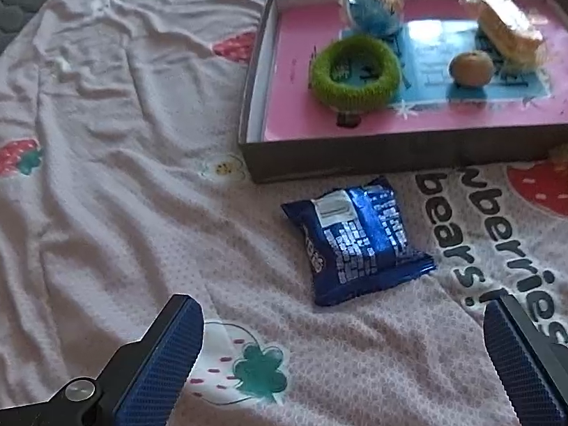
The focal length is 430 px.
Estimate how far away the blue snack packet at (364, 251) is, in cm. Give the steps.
True size ≈ 6.3 cm
Endpoints: (342, 189), (378, 291)
Size in the image = √((378 − 342)² + (291 − 189)²) = 108 px
Depth = focal length × true size / size in the image = 430 × 6.3 / 108 = 25.1 cm
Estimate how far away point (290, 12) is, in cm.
41.9
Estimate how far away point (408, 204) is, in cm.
27.4
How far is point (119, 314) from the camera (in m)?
0.22
